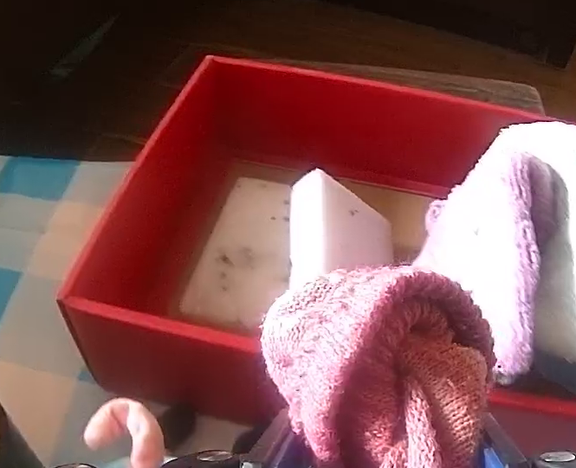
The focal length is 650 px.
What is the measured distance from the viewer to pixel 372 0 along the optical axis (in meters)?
1.031

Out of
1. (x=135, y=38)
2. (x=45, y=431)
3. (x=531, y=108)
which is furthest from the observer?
(x=135, y=38)

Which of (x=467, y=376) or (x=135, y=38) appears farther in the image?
(x=135, y=38)

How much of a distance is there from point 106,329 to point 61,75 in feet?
2.541

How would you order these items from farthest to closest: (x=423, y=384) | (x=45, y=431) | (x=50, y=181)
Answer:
1. (x=50, y=181)
2. (x=45, y=431)
3. (x=423, y=384)

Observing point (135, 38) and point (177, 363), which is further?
point (135, 38)

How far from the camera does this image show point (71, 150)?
2.660ft

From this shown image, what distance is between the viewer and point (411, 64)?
96.0 centimetres

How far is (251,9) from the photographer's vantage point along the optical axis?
105.5cm

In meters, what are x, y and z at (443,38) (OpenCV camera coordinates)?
(0.248, -0.326, 1.013)

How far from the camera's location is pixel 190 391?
274 millimetres

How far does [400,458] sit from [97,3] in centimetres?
69.3

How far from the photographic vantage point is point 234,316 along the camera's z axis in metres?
0.304

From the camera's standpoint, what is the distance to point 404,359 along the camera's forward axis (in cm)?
12.1

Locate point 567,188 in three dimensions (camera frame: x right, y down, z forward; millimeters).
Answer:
(111, -20, 243)

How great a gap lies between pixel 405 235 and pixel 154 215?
140 mm

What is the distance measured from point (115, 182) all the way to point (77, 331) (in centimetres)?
14.9

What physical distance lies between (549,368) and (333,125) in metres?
0.198

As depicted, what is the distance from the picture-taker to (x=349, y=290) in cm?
12.7

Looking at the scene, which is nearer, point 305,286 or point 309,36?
point 305,286

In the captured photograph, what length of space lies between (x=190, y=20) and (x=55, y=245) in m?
0.768

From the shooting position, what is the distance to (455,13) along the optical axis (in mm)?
987

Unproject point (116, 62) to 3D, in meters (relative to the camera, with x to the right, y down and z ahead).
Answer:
(-0.267, -0.262, 0.947)
